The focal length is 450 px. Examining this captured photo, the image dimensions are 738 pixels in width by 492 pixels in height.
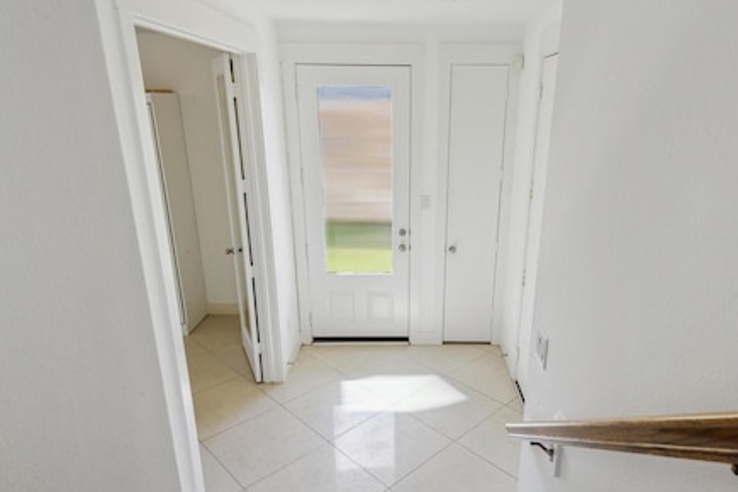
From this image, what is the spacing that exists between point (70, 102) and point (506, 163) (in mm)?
3036

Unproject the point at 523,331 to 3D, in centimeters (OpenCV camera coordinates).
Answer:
(109, 60, 305)

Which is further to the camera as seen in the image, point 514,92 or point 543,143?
point 514,92

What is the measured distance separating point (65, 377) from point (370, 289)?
10.1 ft

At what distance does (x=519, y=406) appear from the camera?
3.03 m

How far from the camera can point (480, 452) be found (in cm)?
262

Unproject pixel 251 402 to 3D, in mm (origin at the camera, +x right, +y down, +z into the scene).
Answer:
(-798, 1099, 3186)

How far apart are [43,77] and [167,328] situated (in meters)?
1.17

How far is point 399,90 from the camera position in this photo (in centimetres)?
336

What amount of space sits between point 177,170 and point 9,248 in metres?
3.61

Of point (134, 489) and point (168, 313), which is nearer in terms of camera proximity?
point (134, 489)

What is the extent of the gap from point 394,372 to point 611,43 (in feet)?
9.65

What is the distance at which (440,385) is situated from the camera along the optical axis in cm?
330

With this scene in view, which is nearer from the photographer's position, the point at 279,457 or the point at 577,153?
the point at 577,153

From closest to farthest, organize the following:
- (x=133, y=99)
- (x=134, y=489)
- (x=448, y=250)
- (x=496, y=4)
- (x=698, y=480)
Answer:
1. (x=698, y=480)
2. (x=134, y=489)
3. (x=133, y=99)
4. (x=496, y=4)
5. (x=448, y=250)

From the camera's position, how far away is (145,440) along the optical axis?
111 cm

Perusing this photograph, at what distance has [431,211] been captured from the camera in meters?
3.59

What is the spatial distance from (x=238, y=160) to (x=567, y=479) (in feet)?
8.43

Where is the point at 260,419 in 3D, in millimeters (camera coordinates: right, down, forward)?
(-698, 1149, 2999)

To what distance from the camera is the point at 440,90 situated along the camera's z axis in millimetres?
3335

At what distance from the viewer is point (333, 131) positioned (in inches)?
138

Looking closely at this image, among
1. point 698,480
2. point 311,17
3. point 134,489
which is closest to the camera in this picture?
point 698,480

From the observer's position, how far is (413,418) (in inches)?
116
